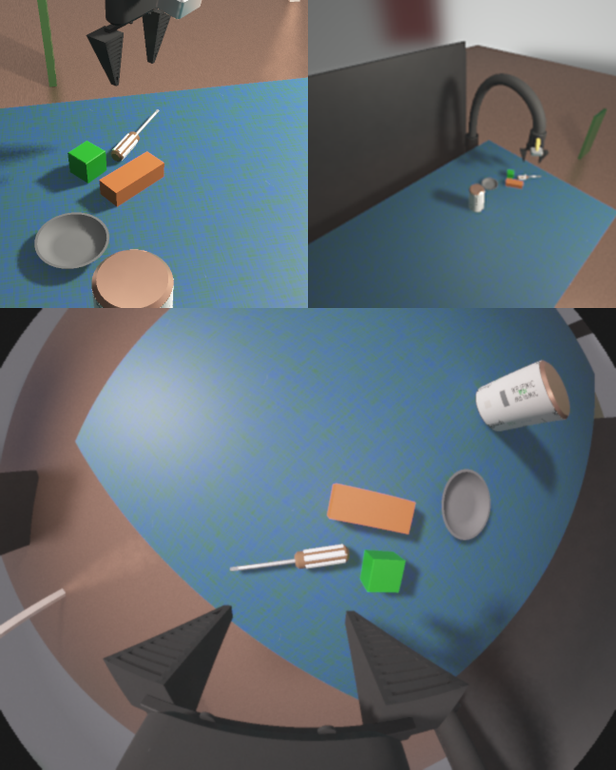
> In this picture, how far from the camera is the screwdriver seen at (309, 558) (centimeters)? Leave out the unit.
21.4
> camera to the point at (318, 475) distance pls
In centimeters, please. Leave out the unit.
21.4
> Could you estimate how far the can seen at (507, 410) is from the camera (centimeters)? Leave out the unit.
14.3
> Give the depth of the block seen at (382, 571) relative to the camera. In centimeters, please. Leave out the unit.
20.1
> The bowl seen at (466, 505) — depth (centimeters)? Leave out the unit.
21.7
> Given the point at (171, 550) and the point at (251, 355), return the one closer to the camera.
point at (251, 355)
> Tell me how far into the scene the point at (129, 452) sits, measured from the camera. In centimeters, please. Leave out the unit.
20.1
